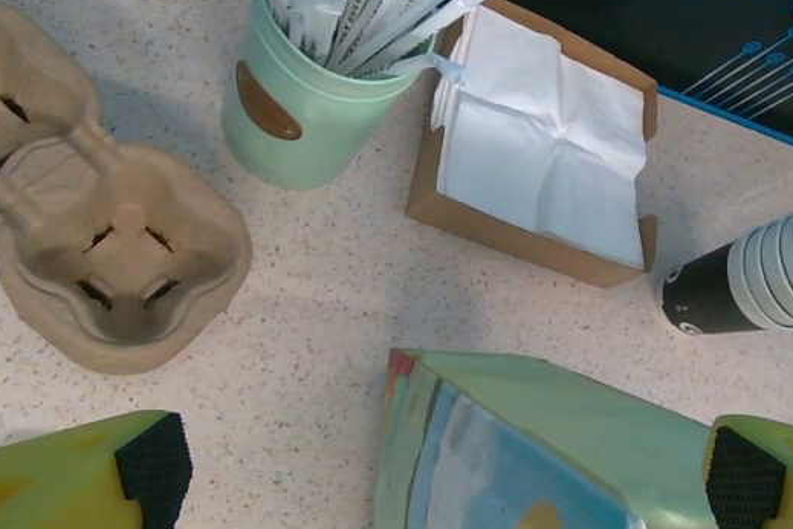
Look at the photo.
the brown cup carrier at (122, 253) fingertip range: 30.3 centimeters
